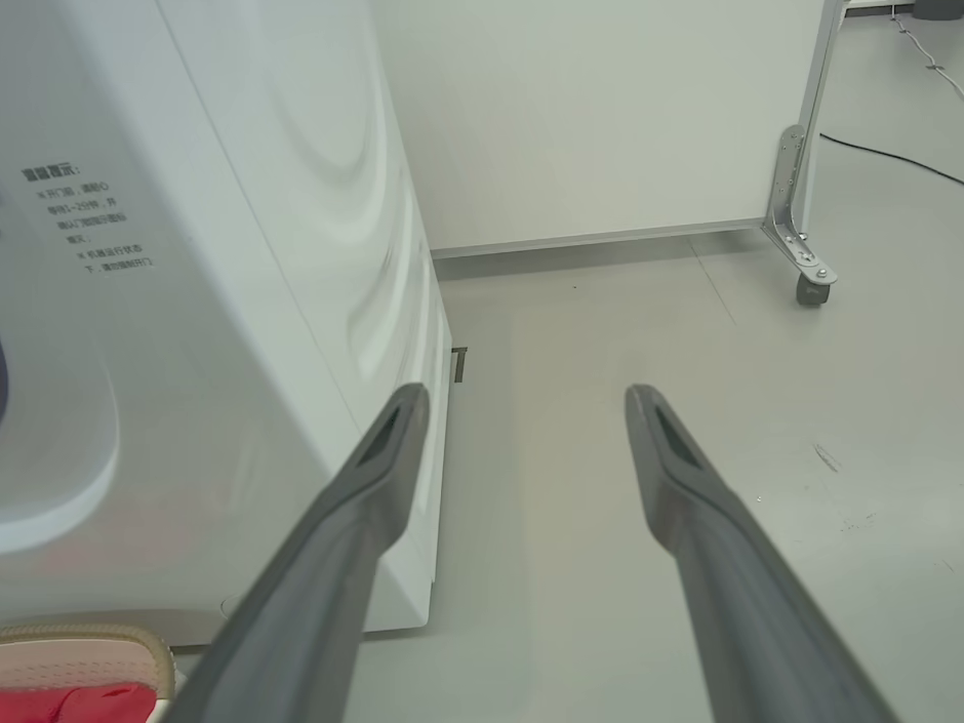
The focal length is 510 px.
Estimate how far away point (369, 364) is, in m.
0.36
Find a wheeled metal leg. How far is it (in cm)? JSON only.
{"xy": [818, 275], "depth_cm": 73.3}
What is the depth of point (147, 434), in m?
0.25
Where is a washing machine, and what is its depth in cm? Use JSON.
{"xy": [149, 283], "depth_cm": 19.6}
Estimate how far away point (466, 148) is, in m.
0.76
